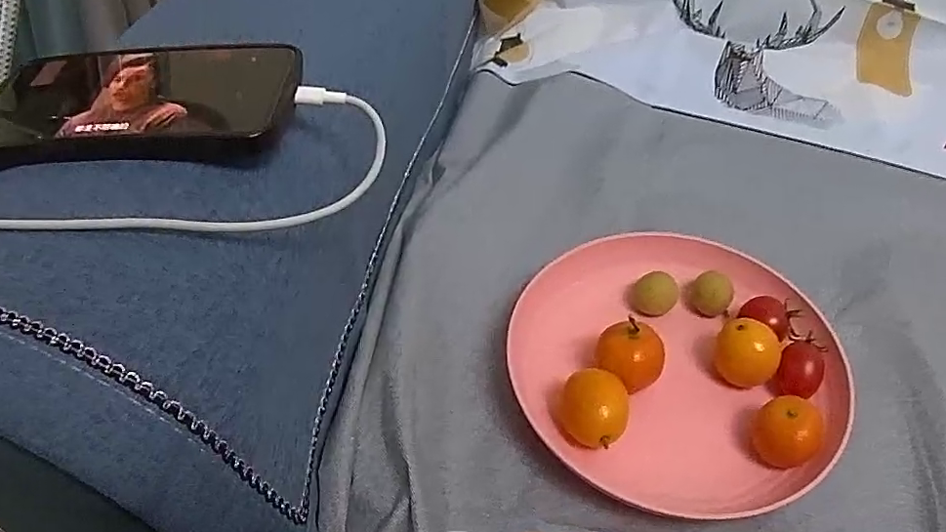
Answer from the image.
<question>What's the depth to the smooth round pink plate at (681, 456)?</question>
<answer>37.8 centimetres</answer>
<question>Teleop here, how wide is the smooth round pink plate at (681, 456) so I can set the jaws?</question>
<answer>19.8 centimetres</answer>
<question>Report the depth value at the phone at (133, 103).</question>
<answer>26.8 centimetres</answer>
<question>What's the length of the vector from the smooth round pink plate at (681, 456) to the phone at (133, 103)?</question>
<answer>32.1 centimetres</answer>
